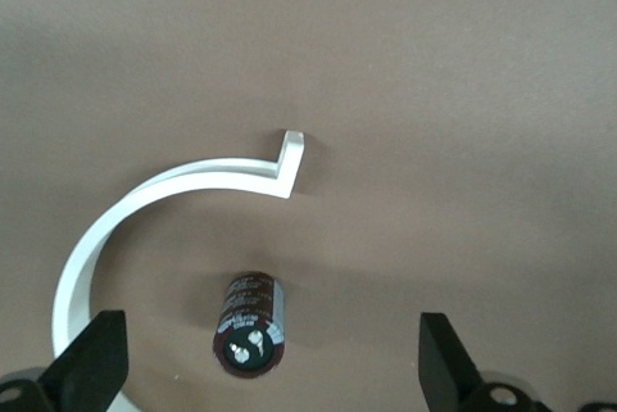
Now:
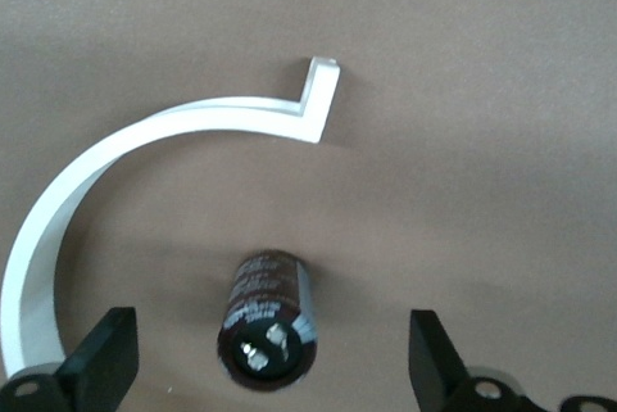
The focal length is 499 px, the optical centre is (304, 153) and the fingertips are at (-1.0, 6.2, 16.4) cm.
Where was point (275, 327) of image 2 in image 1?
[254, 332]
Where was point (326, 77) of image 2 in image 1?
[294, 151]
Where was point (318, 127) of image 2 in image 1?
[288, 187]
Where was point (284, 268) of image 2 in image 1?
[263, 287]
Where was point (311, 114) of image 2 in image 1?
[283, 177]
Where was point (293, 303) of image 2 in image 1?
[267, 315]
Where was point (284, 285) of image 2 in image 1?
[262, 301]
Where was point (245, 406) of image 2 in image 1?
[233, 389]
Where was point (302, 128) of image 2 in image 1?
[276, 188]
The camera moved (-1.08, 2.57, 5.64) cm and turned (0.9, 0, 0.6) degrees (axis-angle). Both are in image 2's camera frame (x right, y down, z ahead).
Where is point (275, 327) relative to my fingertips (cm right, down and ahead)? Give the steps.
Match in image 1: (254, 332)
Lens distortion: small
With the camera's turn undone = (254, 332) rotated by (-0.9, 0, -0.6) degrees = (256, 341)
Parallax in x = 256 − 275 = -19 px
Pixels from centre = 256 − 304 = -48 px
Depth = (focal length × move right − pixels from centre × move ahead) / parallax = (499 × (-1.08) − (-48) × 5.64) / (-19) = (-538.92 − (-270.72)) / (-19) = -268.2 / (-19) = 14.1 cm
Right of the camera = (x − centre x) × depth / focal length = (275 − 304) × 14.1 / 499 = -0.8 cm
Down from the camera = (y − centre y) × depth / focal length = (327 − 153) × 14.1 / 499 = 4.9 cm
Offset = (right, down, depth) − fingertips = (-0.8, 4.9, 14.1) − (-1.0, 6.2, 16.4) = (0.2, -1.3, -2.3) cm
Between the fingers? maybe
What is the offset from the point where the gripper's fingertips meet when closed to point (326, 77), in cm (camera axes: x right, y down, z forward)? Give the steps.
Match in image 1: (294, 151)
Lens distortion: small
With the camera's turn undone = (294, 151) rotated by (-0.9, 0, -0.6) degrees = (294, 159)
Parallax in y = 159 − 77 = 82 px
Pixels from centre = 159 − 153 = 6 px
Depth = (focal length × move down − pixels from centre × move ahead) / parallax = (499 × 2.57 − 6 × 5.64) / 82 = (1282.43 − 33.84) / 82 = 1248.59 / 82 = 15.2 cm
Right of the camera = (x − centre x) × depth / focal length = (326 − 304) × 15.2 / 499 = 0.7 cm
Down from the camera = (y − centre y) × depth / focal length = (77 − 153) × 15.2 / 499 = -2.3 cm
Offset = (right, down, depth) − fingertips = (0.7, -2.3, 15.2) − (-1.0, 6.2, 16.4) = (1.7, -8.5, -1.2) cm
Between the fingers? no
